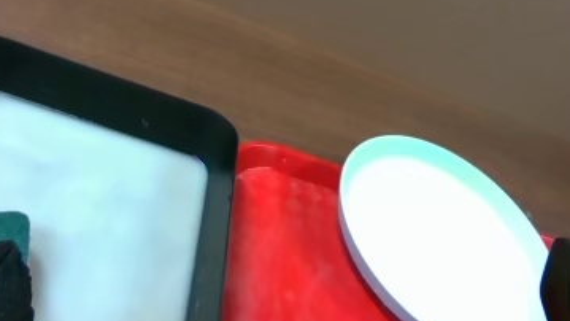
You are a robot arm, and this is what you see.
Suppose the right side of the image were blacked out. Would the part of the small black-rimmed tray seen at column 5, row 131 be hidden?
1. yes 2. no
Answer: 2. no
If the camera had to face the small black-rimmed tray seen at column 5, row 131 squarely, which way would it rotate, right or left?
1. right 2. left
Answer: 2. left
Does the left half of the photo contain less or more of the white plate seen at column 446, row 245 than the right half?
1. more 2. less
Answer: 2. less
